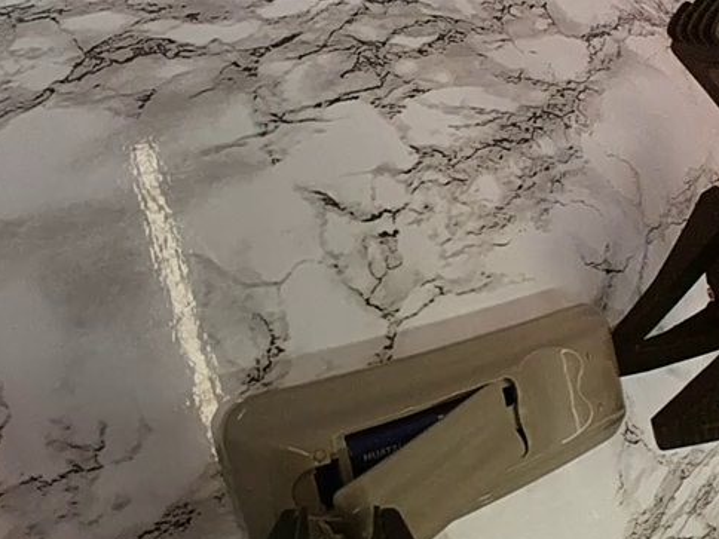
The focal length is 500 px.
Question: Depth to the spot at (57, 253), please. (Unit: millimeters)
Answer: 116 mm

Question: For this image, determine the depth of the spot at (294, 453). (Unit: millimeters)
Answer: 108 mm

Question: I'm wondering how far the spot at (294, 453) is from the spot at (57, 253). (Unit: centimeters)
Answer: 8.0 cm

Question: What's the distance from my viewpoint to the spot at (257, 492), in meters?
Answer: 0.106 m

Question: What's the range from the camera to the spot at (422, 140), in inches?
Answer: 6.6 in

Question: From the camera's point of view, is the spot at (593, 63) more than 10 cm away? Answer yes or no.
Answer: Yes

